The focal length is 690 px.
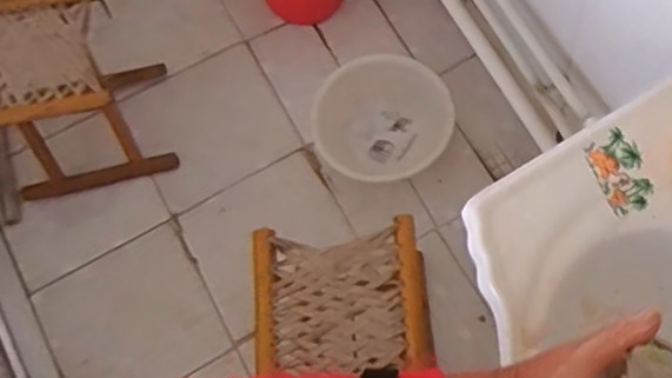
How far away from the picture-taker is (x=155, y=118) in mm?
1651

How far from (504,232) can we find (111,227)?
3.714ft

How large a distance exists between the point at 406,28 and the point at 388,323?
0.851 metres

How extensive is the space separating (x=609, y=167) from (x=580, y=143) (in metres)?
0.037

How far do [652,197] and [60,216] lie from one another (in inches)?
51.76

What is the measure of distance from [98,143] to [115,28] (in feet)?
0.871

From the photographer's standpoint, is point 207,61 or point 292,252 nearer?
point 292,252

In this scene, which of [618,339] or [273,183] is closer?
[618,339]

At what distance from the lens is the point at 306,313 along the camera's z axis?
3.591 feet

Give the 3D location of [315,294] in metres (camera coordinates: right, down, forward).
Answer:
(-0.025, 0.165, 1.095)

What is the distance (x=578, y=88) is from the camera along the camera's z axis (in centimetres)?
114.8

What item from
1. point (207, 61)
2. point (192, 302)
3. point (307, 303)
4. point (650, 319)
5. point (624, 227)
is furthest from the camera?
point (207, 61)

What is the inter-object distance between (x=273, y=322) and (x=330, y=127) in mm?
570

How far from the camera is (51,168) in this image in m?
1.628

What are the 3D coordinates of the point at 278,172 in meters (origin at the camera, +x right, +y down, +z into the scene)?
(-0.115, -0.035, 1.558)

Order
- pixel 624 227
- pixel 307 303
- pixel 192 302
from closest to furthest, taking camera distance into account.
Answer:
pixel 624 227 < pixel 307 303 < pixel 192 302

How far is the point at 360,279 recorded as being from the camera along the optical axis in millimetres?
1093

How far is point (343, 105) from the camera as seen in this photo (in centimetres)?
153.3

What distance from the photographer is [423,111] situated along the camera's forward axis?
152.3 centimetres

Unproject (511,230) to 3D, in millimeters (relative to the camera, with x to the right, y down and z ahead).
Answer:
(164, 39, 625)

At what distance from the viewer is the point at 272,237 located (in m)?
1.123

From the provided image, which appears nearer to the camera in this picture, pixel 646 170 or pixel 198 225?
pixel 646 170

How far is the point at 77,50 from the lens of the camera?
53.83 inches
